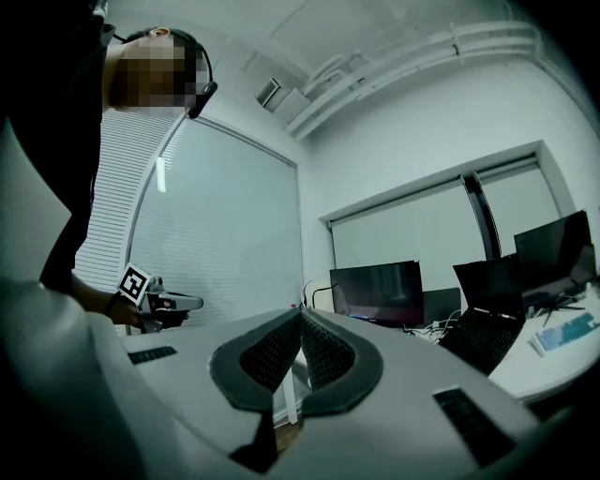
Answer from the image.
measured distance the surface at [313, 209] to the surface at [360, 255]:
65.7 centimeters.
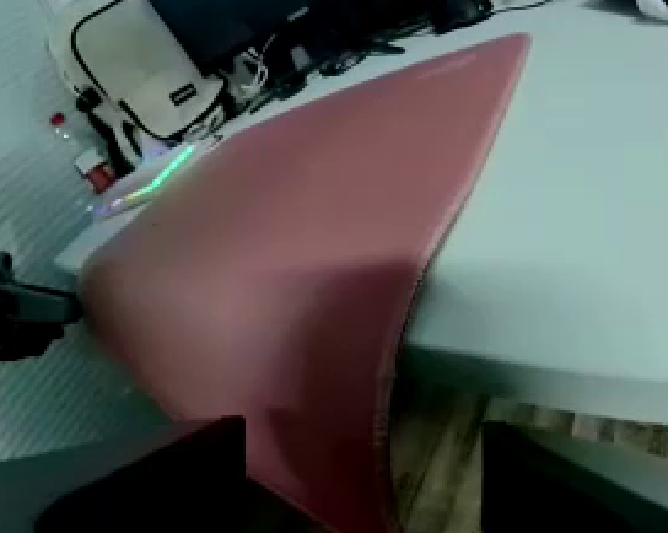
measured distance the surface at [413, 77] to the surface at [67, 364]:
86.8 centimeters.
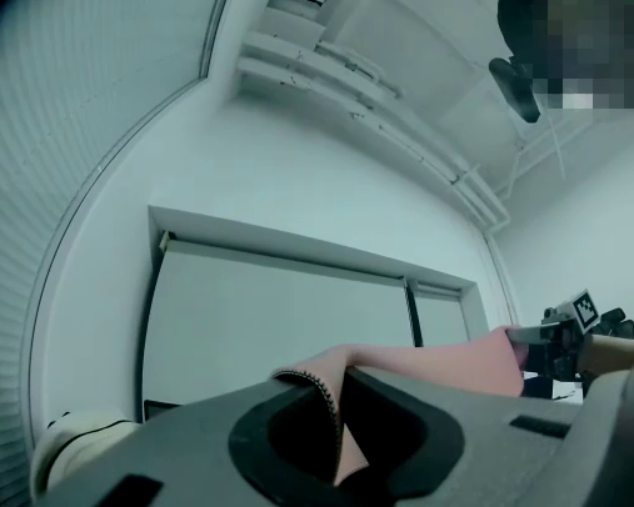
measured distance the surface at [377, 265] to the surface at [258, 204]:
66.8 centimeters.
